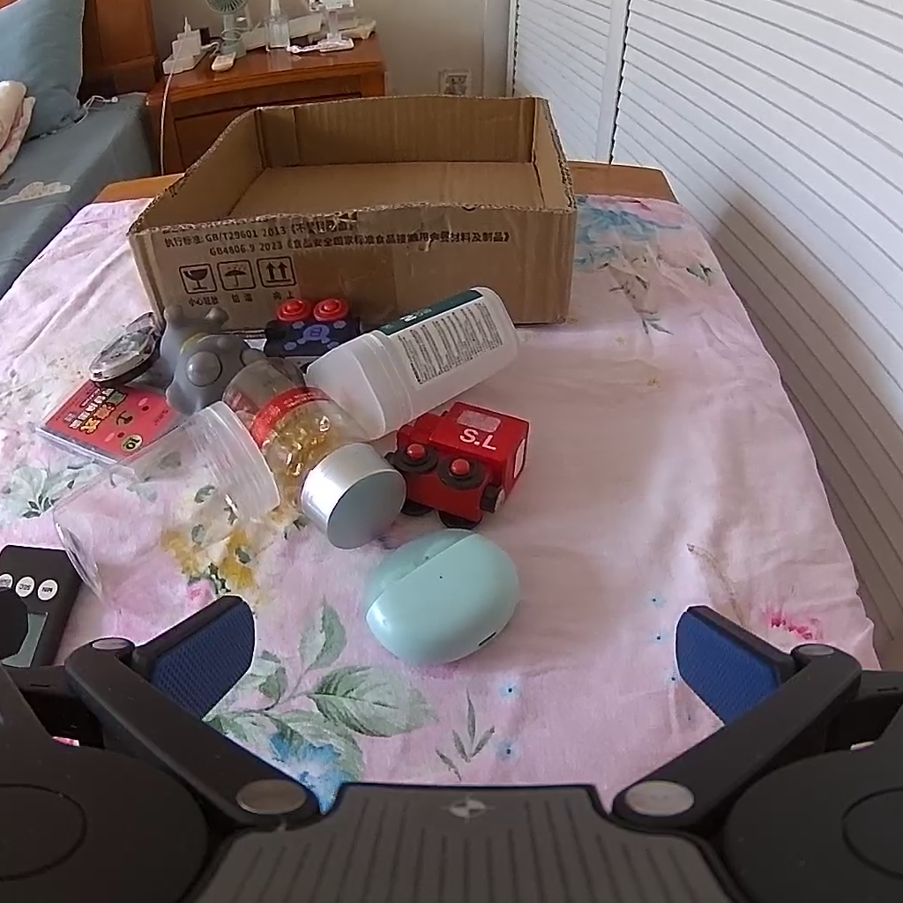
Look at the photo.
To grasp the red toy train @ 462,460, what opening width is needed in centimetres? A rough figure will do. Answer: approximately 5 cm
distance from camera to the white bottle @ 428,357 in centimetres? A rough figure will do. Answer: approximately 28 cm
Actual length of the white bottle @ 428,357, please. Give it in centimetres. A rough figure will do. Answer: approximately 9 cm
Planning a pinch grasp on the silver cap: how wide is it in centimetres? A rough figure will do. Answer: approximately 4 cm
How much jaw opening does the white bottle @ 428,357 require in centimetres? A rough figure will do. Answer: approximately 4 cm
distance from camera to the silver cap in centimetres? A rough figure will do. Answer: approximately 25 cm
